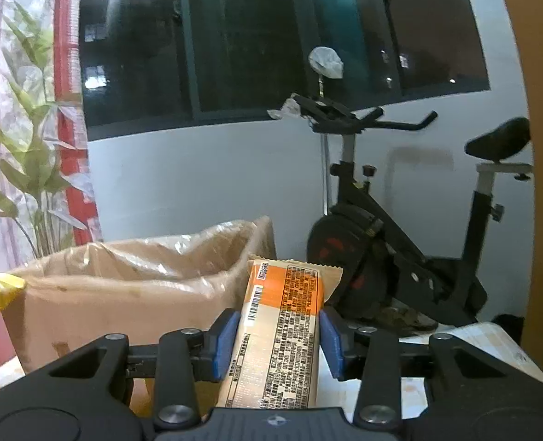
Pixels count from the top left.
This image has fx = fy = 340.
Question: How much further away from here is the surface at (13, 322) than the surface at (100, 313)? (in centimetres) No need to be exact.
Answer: 4 centimetres

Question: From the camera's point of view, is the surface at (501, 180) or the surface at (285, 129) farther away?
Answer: the surface at (285, 129)

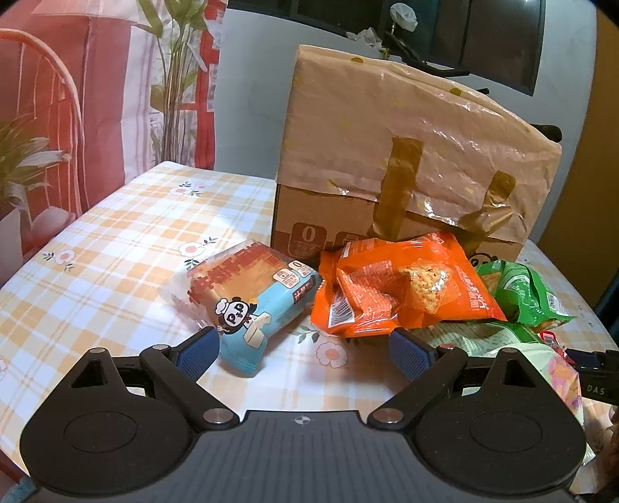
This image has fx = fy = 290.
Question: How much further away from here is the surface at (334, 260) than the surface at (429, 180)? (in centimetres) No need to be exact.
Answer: 4 centimetres

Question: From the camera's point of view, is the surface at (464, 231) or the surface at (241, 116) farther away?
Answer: the surface at (241, 116)

